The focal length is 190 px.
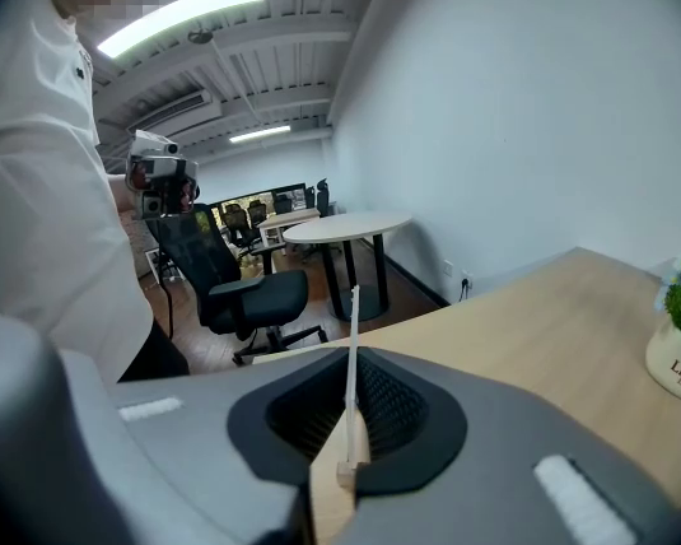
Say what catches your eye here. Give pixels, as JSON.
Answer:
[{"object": "panel", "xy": [353, 350]}]

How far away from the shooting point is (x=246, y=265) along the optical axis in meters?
3.978

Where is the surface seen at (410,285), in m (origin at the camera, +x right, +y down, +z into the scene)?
(0.716, 0.144, 1.890)

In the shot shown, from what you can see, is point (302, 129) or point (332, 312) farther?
point (302, 129)

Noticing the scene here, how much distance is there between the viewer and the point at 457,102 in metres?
0.695

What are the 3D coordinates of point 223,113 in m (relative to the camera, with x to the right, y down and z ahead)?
(-2.407, -3.087, 2.774)

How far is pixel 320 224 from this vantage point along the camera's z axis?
1.521m

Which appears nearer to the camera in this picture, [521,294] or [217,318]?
[521,294]

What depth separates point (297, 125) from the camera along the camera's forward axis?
15.646 ft

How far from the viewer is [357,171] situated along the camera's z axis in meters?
2.979

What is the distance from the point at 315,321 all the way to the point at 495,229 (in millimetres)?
1523

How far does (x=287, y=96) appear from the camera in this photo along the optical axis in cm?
286.8

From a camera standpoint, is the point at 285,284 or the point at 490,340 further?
the point at 285,284

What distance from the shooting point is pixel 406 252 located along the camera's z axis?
1908 mm

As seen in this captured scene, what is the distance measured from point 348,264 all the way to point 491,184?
55.84 inches

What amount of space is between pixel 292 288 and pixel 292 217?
188.7cm

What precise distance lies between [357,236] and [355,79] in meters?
2.544

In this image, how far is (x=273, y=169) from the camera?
16.827 feet
